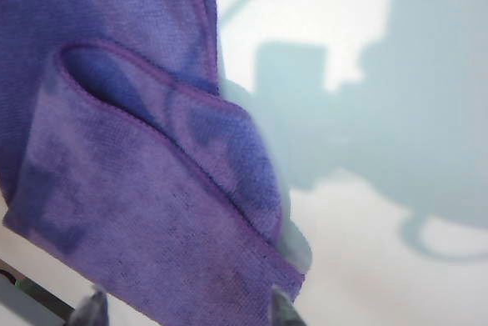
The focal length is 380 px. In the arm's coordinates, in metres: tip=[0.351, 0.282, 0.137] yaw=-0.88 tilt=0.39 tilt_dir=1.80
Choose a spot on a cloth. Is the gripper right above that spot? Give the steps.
Cloth: at (122, 179)
Going straight down, the gripper lands at: (269, 171)
Gap right in the image ~ -0.076 m
Gap up in the image ~ -0.019 m
Image right, in the arm's axes = (cos(yaw), sin(yaw)) = (cos(-0.88), sin(-0.88)) = (0.637, -0.771)
Image up, in the arm's axes = (-sin(yaw), cos(yaw)) = (0.771, 0.637)
Move = gap right * image right + gap up * image up = -0.076 * (0.637, -0.771) + (-0.019) * (0.771, 0.637) = (-0.063, 0.046) m
Target = tip + move = (0.351, 0.282) + (-0.063, 0.046) = (0.288, 0.328) m
Distance to move = sqrt((-0.063)**2 + 0.046**2) = 0.078 m
Lined up (within 0.02 m)? 0.078 >= 0.02, so no
